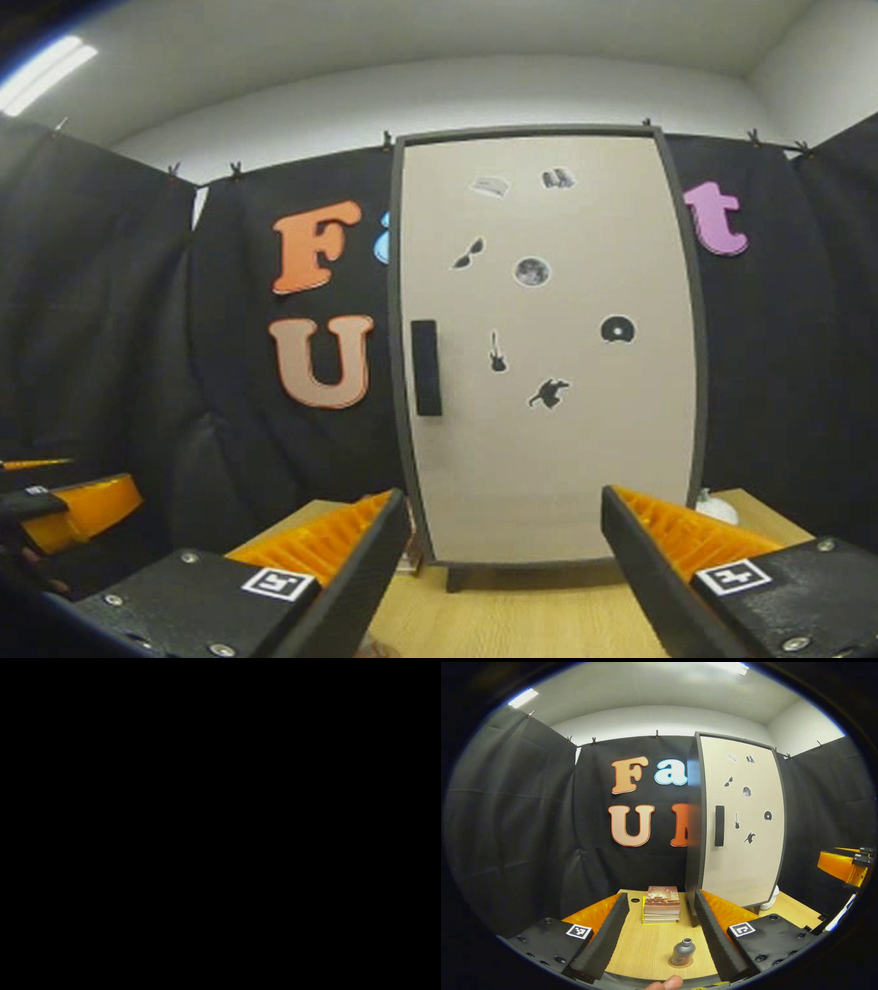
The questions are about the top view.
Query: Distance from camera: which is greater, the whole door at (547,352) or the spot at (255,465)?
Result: spot at (255,465)
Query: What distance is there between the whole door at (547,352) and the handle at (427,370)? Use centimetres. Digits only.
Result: 13.0
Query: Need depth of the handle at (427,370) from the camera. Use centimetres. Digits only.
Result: 44.5
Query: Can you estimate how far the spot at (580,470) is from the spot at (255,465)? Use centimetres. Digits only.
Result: 90.5
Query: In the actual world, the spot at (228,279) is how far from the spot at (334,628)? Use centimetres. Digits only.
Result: 117.3
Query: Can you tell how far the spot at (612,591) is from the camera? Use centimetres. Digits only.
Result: 41.9
